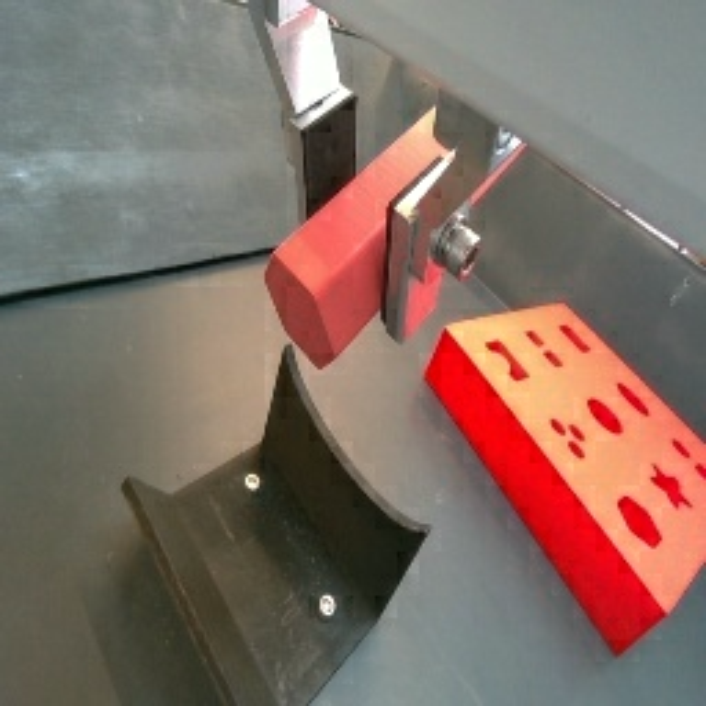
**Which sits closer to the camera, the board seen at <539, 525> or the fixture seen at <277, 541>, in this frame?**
the fixture

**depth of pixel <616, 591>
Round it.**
31 cm

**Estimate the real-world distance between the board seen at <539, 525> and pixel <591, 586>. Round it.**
5 cm

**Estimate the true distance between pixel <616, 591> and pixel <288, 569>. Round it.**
24 cm

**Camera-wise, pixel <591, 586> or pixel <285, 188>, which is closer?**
pixel <591, 586>

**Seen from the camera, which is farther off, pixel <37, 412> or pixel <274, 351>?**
pixel <274, 351>

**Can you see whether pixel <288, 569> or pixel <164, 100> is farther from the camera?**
pixel <164, 100>

